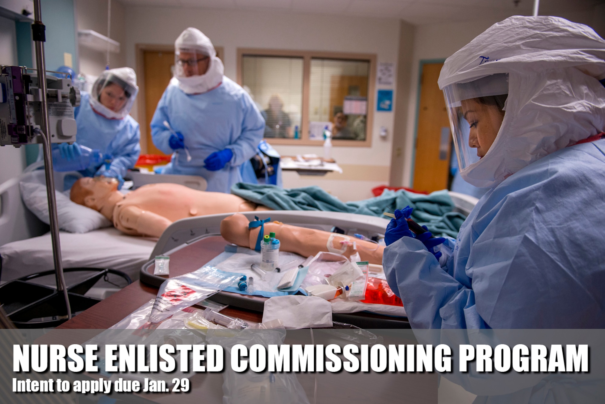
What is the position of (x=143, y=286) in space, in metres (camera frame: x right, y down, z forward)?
(-0.53, 0.28, 1.25)

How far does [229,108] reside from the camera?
2988mm

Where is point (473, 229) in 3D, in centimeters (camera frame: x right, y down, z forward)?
(39, 6, 86)

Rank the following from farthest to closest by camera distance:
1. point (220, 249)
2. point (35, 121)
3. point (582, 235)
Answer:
point (220, 249) → point (35, 121) → point (582, 235)

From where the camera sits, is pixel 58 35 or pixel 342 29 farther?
pixel 342 29

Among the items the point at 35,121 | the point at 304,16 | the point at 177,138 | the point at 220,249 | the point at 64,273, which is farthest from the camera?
the point at 304,16

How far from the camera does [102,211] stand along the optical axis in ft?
8.32

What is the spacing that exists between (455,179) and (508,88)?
13.9 feet

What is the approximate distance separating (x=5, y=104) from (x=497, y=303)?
1.40m

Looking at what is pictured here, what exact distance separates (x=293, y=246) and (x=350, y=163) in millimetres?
4320

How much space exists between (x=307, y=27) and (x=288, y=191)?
12.4 ft

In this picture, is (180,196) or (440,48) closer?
(180,196)

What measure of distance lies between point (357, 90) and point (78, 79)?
3795mm

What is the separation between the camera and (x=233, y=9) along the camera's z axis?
16.6ft

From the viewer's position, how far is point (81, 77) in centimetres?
305

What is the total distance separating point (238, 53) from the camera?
5.25 m

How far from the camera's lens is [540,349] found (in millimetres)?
712

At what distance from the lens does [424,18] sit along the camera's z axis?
17.1 ft

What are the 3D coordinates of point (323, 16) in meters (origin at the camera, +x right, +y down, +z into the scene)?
(0.29, -2.55, 5.22)

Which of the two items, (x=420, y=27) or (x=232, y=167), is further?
(x=420, y=27)

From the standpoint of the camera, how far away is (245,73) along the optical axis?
17.9 ft

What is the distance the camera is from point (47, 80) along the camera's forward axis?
4.27 ft

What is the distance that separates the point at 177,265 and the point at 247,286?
1.14 ft
